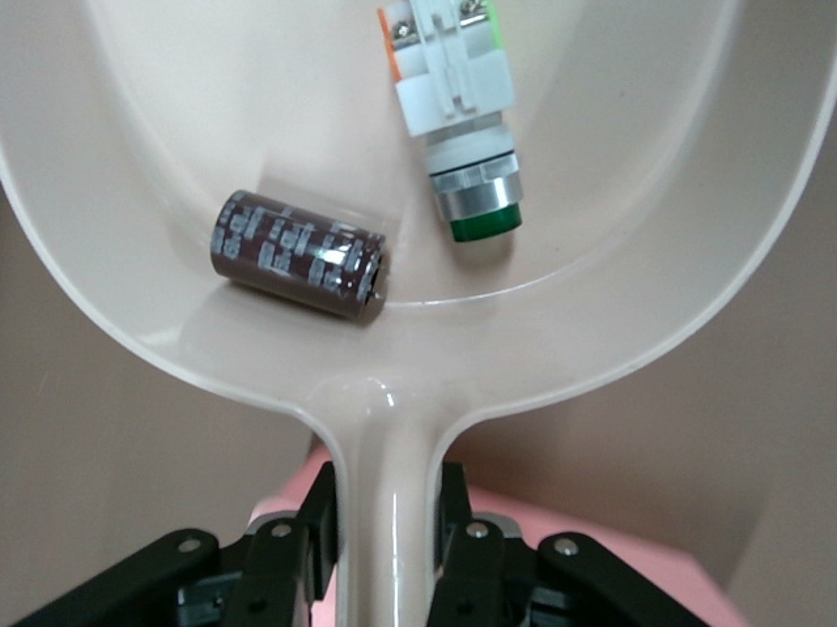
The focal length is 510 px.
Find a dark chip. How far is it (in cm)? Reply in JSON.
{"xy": [298, 254], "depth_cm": 16.3}
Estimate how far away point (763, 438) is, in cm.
35.8
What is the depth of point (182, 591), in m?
0.102
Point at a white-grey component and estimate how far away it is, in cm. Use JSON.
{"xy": [451, 118], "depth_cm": 16.0}
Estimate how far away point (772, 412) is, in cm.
35.4
